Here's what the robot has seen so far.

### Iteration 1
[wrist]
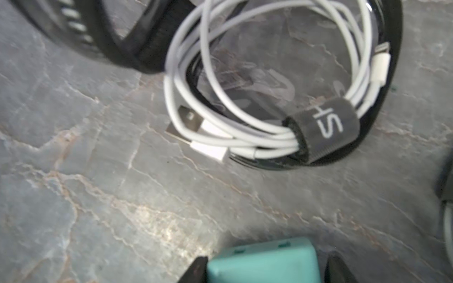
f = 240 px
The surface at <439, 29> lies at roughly 4.1in from the camera.
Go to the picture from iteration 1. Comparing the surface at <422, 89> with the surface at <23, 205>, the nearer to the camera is the surface at <422, 89>.
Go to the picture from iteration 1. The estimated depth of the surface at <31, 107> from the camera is 5.9in.

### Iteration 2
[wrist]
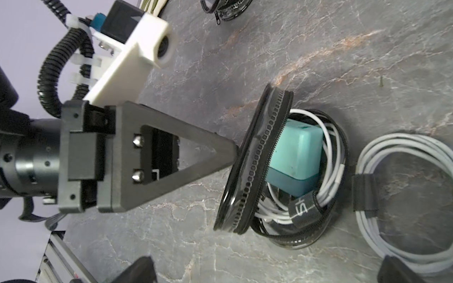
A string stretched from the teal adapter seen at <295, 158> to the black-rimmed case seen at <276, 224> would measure 2.3in.
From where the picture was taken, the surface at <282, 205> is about 7.1in away.
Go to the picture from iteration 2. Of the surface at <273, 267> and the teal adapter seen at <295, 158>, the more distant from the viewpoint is the surface at <273, 267>.
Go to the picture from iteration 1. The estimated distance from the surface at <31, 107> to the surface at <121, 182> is 2.7in.
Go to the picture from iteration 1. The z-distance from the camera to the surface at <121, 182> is 5.1in.
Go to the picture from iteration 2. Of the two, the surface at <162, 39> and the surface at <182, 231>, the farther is the surface at <182, 231>.
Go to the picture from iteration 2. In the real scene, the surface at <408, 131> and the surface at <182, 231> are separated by 9.7in, point to point.
